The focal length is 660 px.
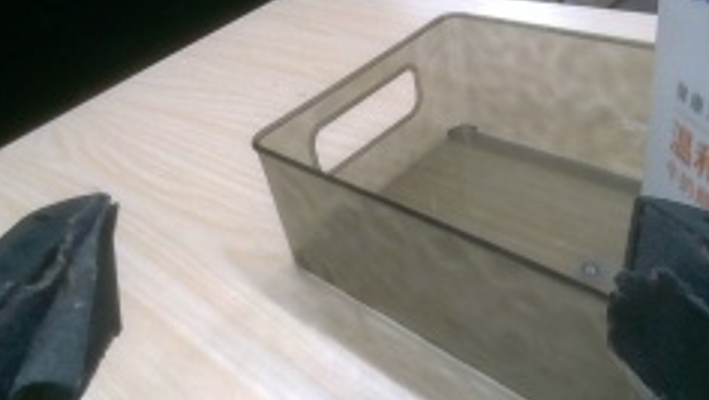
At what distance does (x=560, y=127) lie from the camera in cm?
37.0

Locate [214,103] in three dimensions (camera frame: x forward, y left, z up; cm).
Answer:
(51.2, 11.2, 7.7)

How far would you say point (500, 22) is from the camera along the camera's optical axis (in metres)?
0.357

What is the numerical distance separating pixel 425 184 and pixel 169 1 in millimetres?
1192

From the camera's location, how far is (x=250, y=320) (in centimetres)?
31.9

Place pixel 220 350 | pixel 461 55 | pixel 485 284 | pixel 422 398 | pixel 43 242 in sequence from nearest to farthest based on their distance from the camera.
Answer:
pixel 43 242 → pixel 485 284 → pixel 422 398 → pixel 220 350 → pixel 461 55

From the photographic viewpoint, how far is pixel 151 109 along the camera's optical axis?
1.720 feet

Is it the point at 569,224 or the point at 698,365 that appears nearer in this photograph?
the point at 698,365

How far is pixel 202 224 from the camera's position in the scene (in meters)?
0.389

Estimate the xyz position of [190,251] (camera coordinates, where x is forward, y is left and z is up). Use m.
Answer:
(0.371, 0.095, -0.029)

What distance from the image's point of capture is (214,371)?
29.7cm

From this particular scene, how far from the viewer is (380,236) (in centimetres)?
26.3

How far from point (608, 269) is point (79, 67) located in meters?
1.248

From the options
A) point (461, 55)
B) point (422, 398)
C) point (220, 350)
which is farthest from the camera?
point (461, 55)

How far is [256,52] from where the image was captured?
57.5 cm

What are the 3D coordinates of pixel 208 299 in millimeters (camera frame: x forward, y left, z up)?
(336, 76, -51)

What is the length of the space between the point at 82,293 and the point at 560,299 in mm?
161

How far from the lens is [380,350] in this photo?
29.1cm

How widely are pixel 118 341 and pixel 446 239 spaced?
7.30 inches

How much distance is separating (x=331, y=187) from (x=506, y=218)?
0.386 ft

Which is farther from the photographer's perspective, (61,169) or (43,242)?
(61,169)

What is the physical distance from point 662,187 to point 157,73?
1.588ft

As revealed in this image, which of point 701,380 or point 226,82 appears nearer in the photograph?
point 701,380
